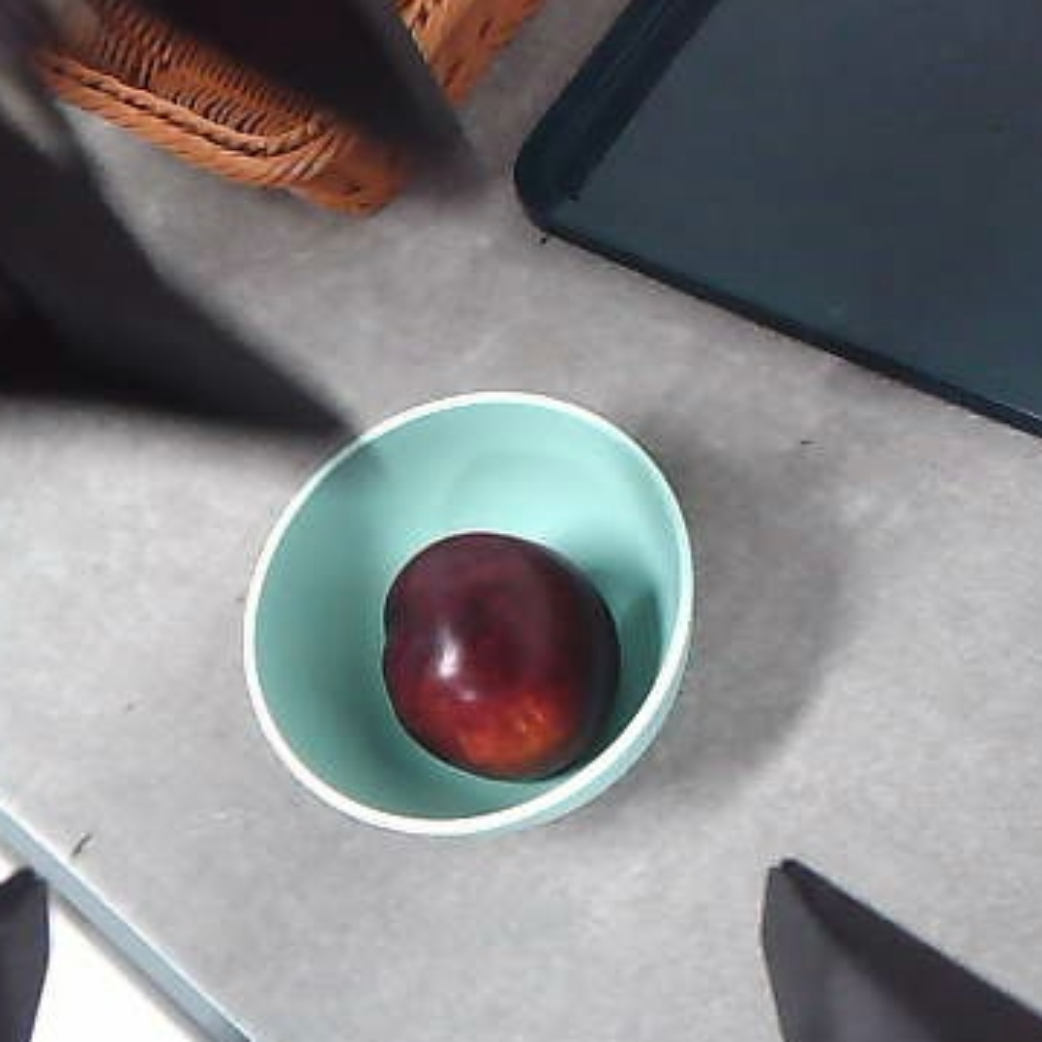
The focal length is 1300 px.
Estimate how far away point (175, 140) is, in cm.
42.6
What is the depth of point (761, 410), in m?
0.38
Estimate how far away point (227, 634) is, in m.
0.42
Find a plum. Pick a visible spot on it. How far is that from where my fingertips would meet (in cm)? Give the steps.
Where the fingertips would meet: pixel (416, 908), depth ≈ 12.3 cm
Plum: pixel (497, 651), depth ≈ 31.7 cm
Ahead = object depth - fingertip depth = 31.7 - 12.3 = 19.4 cm
Right of the fingertips ≈ 2.1 cm
Down from the fingertips ≈ -1.6 cm
Distance = sqrt(ahead^2 + right^2 + down^2) = sqrt(19.4^2 + 2.1^2 + (-1.6)^2) = 19.6 cm
